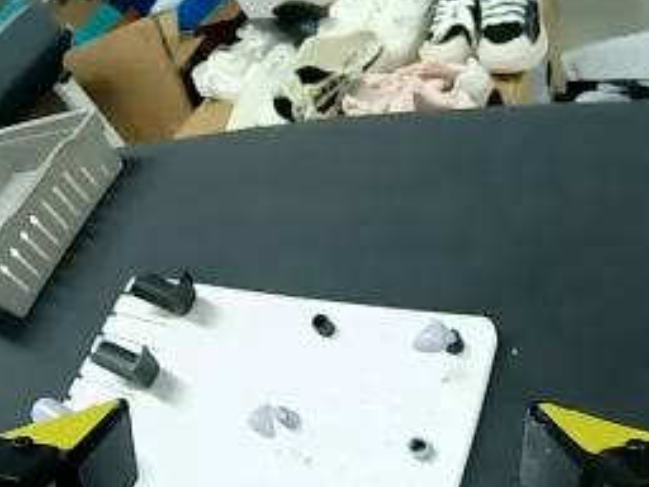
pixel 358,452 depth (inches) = 10
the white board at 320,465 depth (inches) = 11
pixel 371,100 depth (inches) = 30
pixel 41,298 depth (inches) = 20
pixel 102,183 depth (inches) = 22
